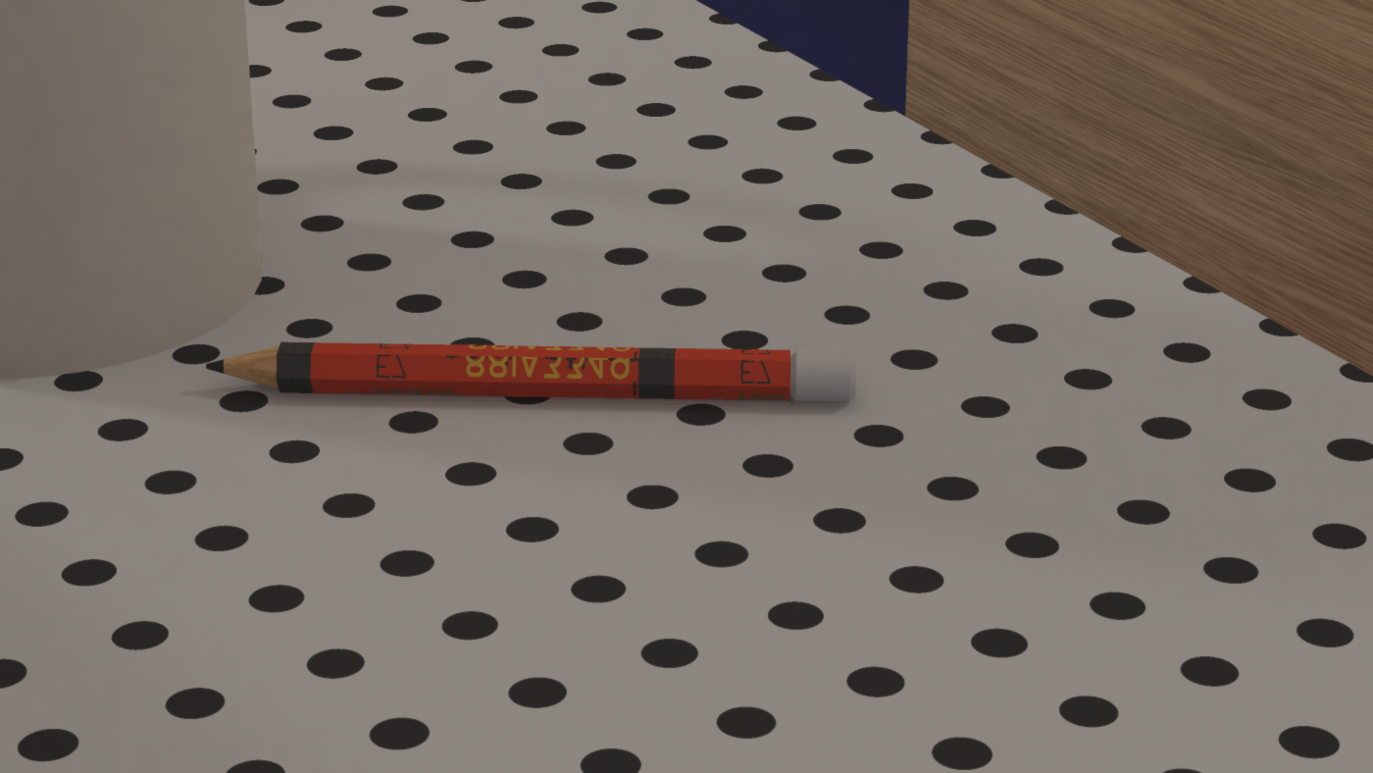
### From this vantage point, how far off is the point at [665, 180], in centimeters? Digits only.
59.6

### Give me the range from the camera to the pencil seen at [548, 371]. Answer in centimeters. Digits only.
50.3

### In this picture, how far from the camera is the point at [392, 387], in centimeters? Digits only.
50.6

### what depth is the point at [112, 78] at
Answer in centimeters. Digits only.
49.8

### More than 60 cm between the camera and the point at [376, 372]? (yes/no)
no

### i need the depth for the point at [225, 402]
Answer in centimeters. Digits only.
50.6

### depth from camera for the point at [1327, 426]
Answer in centimeters. Digits only.
49.8

